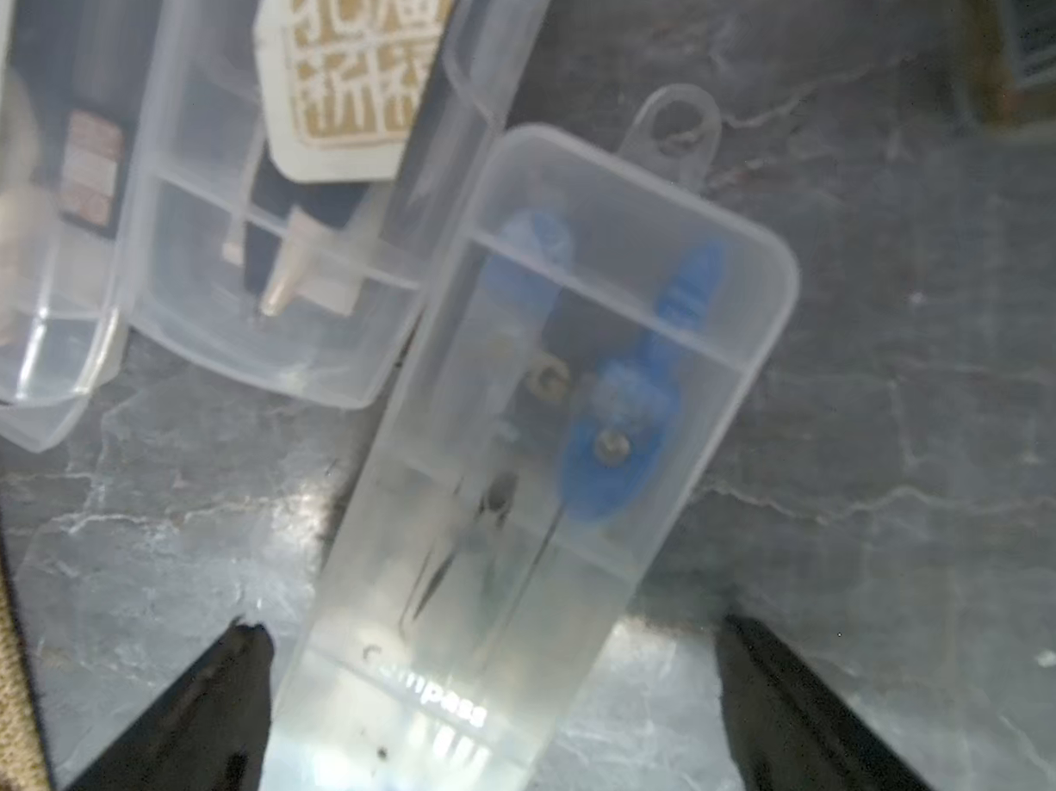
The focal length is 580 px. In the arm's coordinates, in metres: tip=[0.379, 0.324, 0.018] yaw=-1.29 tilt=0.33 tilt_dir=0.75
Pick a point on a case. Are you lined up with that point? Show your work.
Case: at (282, 274)
Where the gripper would land: (506, 620)
Gap right in the picture ≈ -0.032 m
Gap up in the picture ≈ 0.057 m
Picture right, in the arm's axes = (cos(yaw), sin(yaw)) = (cos(-1.29), sin(-1.29)) = (0.277, -0.961)
Picture up, in the arm's axes = (-sin(yaw), cos(yaw)) = (0.961, 0.277)
Move = gap right * picture right + gap up * picture up = -0.032 * (0.277, -0.961) + 0.057 * (0.961, 0.277) = (0.046, 0.047) m
New position = tip + move = (0.379, 0.324) + (0.046, 0.047) = (0.425, 0.371) m
Distance to move = sqrt(0.046^2 + 0.047^2) = 0.066 m
Lined up (within 0.02 m)? 0.066 >= 0.02, so no
